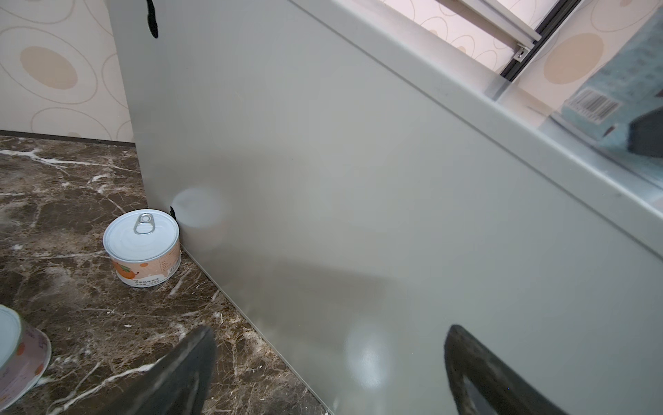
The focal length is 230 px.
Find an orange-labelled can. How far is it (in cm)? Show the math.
Pixel: (142, 244)
Endpoints: (129, 212), (162, 282)
Span in the image = √((162 − 129)² + (282 − 212)²) = 77 px
Physical span ≈ 9.6 cm
Distance from the camera = focal length × physical span ÷ span in the image = 230 × 9.6 ÷ 77 = 28.7 cm
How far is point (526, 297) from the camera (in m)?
0.108
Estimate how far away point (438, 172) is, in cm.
10.5
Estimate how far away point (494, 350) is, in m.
0.130
